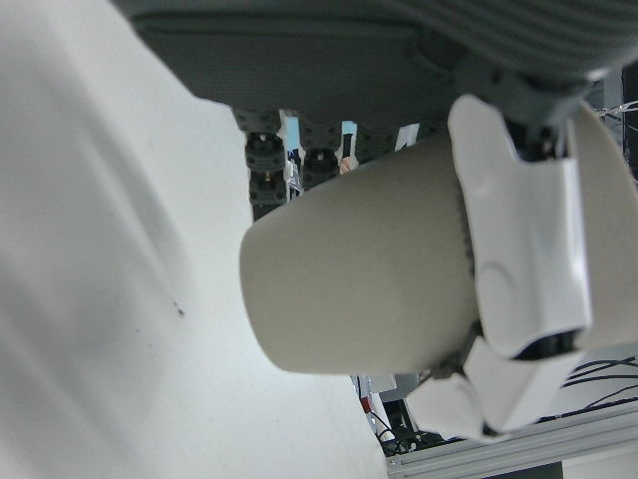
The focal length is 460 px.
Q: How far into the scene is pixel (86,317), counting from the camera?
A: 0.171 m
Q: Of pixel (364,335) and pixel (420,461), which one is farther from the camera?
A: pixel (420,461)
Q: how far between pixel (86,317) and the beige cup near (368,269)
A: 0.119 m
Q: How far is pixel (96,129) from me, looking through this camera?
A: 0.213 m
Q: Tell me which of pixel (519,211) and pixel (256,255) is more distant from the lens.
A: pixel (256,255)
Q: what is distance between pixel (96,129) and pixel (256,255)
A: 0.138 m
